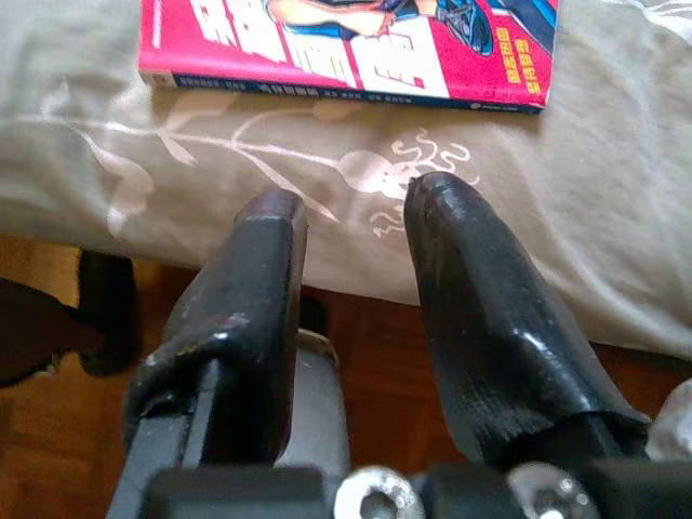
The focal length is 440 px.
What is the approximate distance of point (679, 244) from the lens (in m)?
0.24

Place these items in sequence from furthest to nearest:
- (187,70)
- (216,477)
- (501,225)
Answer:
1. (187,70)
2. (501,225)
3. (216,477)

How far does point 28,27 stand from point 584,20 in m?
0.29

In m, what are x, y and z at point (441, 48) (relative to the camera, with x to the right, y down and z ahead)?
(0.053, -0.109, 0.229)

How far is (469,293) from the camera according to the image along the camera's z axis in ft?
0.21

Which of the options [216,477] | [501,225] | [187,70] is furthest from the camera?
[187,70]

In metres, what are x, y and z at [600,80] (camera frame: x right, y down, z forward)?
(0.141, -0.095, 0.234)

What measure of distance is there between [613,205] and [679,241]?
0.04 meters

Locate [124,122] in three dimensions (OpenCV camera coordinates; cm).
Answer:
(-11.8, -7.2, 23.8)

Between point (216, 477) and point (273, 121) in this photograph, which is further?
point (273, 121)

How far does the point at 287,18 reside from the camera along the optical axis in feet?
0.75

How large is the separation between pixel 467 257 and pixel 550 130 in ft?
0.67

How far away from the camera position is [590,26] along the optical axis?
0.23 metres

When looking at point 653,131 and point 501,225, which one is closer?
point 501,225

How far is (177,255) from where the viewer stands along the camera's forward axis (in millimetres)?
265

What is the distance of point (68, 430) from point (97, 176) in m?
0.78

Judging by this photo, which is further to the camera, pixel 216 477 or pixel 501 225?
pixel 501 225

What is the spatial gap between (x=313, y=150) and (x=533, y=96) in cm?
12.1

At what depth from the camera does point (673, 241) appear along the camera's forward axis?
0.790 feet

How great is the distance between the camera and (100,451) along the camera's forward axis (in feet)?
2.72

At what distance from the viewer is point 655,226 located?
24.0 cm

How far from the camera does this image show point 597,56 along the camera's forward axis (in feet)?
0.77

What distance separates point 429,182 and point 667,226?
0.732 feet
